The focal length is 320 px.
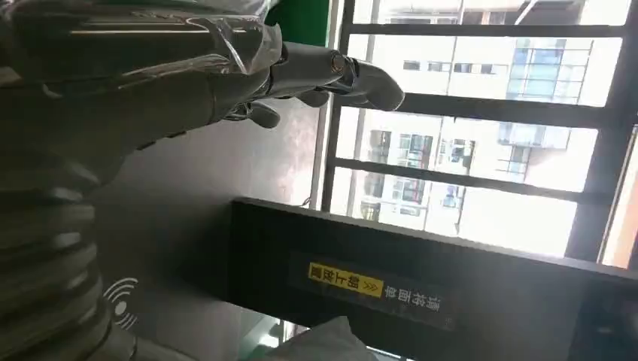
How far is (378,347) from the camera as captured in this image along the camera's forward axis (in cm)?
37.3

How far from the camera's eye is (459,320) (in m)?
0.331

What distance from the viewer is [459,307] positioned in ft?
1.082

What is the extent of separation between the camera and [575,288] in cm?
29.1

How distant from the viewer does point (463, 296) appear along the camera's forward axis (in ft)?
1.072

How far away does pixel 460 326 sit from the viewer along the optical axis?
1.088 ft

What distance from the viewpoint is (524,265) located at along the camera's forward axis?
0.995 ft
